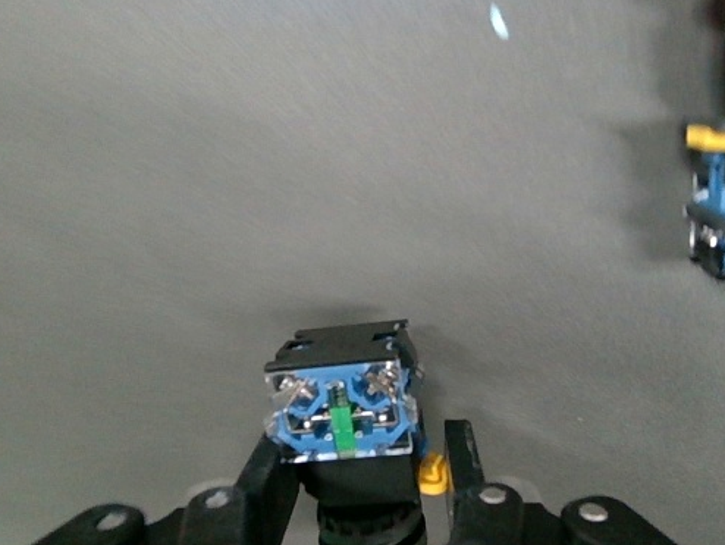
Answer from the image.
pixel (33, 431) range from camera (mm) = 206
depth reading for the red-capped button at (341, 401) (mm) = 135
deeper of pixel (165, 266) and pixel (689, 275) = pixel (165, 266)
viewer distance to pixel (445, 303) (mm) = 170
